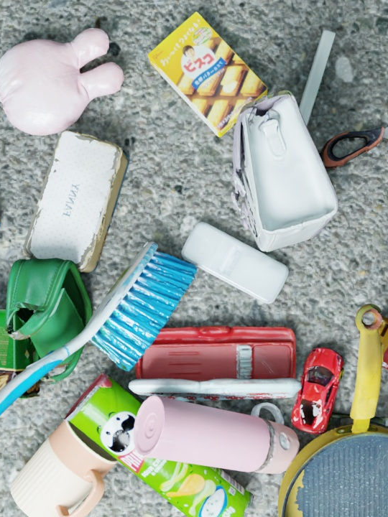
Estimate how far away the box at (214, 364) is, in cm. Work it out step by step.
Edge pixels: (135, 366), (296, 362)
Real span across the view ≈ 19.3 cm
Apparent span = √((296 − 135)² + (366 − 362)²) = 161 px
Focal length ≈ 660 px
Depth = focal length × real span ÷ apparent span = 660 × 19.3 ÷ 161 = 79.1 cm
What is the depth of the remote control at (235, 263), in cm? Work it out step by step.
Edge pixels: (187, 237), (282, 288)
Real span across the view ≈ 13.7 cm
Apparent span = √((282 − 187)² + (288 − 237)²) = 108 px
Depth = focal length × real span ÷ apparent span = 660 × 13.7 ÷ 108 = 83.7 cm
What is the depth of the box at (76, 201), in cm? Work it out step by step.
Edge pixels: (92, 135), (54, 258)
Real span across the view ≈ 16.1 cm
Apparent span = √((92 − 54)² + (258 − 135)²) = 129 px
Depth = focal length × real span ÷ apparent span = 660 × 16.1 ÷ 129 = 82.4 cm
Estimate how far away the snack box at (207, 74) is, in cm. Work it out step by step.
Edge pixels: (160, 42), (235, 124)
Real span across the view ≈ 14.3 cm
Apparent span = √((235 − 160)² + (124 − 42)²) = 111 px
Depth = focal length × real span ÷ apparent span = 660 × 14.3 ÷ 111 = 85.0 cm
